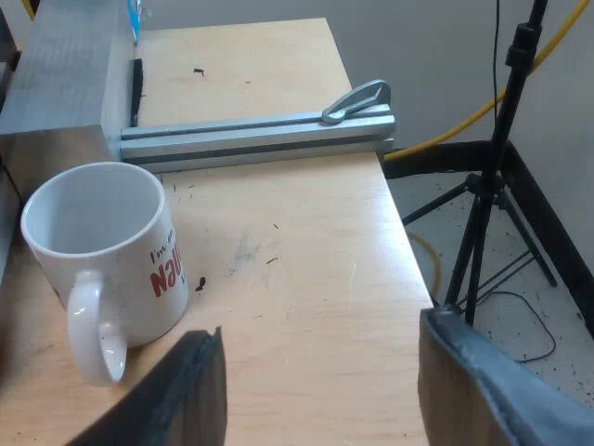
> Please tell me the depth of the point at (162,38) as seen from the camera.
The camera is 67.6 centimetres from the point at (162,38).
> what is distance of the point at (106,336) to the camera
Roughly 34.6 centimetres.
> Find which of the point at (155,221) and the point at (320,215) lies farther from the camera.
The point at (320,215), it's more distant.
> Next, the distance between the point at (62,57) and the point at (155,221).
Straight line: 24.5 centimetres.
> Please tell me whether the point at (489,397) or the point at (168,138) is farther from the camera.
The point at (168,138).
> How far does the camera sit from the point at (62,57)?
Estimated at 48.8 centimetres.
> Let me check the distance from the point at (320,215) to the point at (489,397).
roughly 38.6 centimetres
